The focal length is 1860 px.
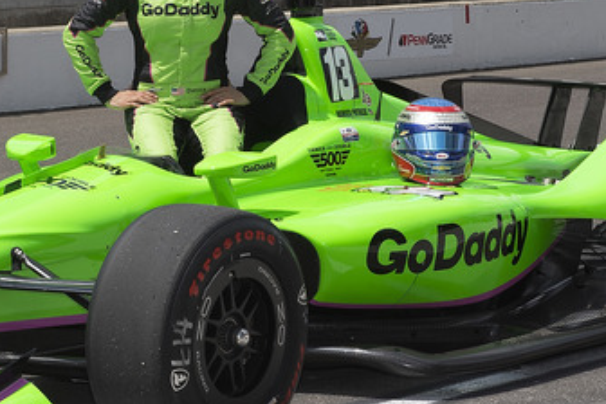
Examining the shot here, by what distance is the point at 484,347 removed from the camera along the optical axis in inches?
277

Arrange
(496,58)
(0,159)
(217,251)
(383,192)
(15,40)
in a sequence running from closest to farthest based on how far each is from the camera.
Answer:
(217,251)
(383,192)
(0,159)
(15,40)
(496,58)

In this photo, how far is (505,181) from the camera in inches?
325

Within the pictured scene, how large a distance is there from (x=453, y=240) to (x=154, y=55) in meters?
1.56

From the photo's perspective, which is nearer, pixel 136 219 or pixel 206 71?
pixel 136 219

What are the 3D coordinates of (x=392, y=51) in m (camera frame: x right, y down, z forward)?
(0.91, -1.53, 19.05)

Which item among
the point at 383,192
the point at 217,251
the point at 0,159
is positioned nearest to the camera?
the point at 217,251

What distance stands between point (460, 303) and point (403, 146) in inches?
28.0

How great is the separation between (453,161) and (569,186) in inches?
22.9

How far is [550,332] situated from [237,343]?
5.94ft

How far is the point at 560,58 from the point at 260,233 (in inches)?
596

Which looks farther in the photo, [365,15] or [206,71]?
[365,15]

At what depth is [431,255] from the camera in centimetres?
708

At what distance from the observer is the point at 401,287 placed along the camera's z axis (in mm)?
7017

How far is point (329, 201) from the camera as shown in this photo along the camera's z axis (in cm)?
726

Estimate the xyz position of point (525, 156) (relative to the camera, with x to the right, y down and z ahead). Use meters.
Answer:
(1.01, -0.21, 8.57)

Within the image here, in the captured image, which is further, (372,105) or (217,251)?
(372,105)

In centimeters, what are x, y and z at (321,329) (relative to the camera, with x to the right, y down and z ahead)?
(7, 47, 691)

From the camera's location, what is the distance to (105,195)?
6.55m

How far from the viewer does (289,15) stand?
8.47 metres

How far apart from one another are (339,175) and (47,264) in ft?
5.50

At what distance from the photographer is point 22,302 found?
6.27 meters

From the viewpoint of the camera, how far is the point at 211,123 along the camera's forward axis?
24.9 feet
